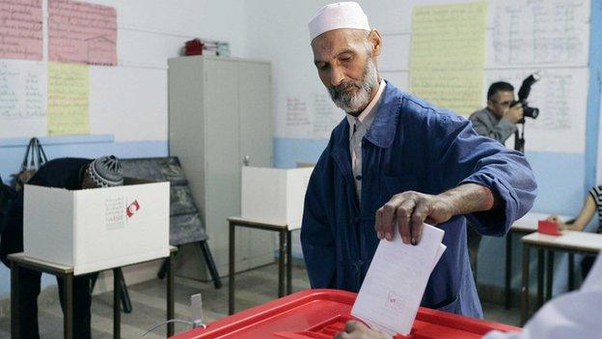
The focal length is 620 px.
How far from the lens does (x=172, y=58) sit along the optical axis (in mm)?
5094

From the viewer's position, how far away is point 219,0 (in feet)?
18.2

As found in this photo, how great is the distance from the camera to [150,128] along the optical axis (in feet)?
16.4

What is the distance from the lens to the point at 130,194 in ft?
9.43

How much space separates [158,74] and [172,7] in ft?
1.90

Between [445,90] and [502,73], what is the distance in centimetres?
44

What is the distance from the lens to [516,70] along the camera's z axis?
14.4 ft

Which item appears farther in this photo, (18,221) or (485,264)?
(485,264)

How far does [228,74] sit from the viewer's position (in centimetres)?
515

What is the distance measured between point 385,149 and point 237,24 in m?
4.51

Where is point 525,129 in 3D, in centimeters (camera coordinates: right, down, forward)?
(157, -28, 437)

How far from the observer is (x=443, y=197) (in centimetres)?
109

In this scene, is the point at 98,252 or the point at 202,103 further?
the point at 202,103

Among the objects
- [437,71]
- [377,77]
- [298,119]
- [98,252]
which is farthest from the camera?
[298,119]

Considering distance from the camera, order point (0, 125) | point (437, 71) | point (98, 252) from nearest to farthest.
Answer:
point (98, 252), point (0, 125), point (437, 71)

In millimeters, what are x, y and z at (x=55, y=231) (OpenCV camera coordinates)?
(-1097, 276, 2787)

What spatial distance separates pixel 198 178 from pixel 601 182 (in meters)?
2.95

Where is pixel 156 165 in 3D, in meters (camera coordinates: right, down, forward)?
(-1.13, -0.03, 4.89)

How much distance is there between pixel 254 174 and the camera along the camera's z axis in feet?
12.9

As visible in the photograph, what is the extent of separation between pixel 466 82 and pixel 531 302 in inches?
64.5

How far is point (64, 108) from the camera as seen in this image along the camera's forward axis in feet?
14.3

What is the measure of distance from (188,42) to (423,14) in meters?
1.90
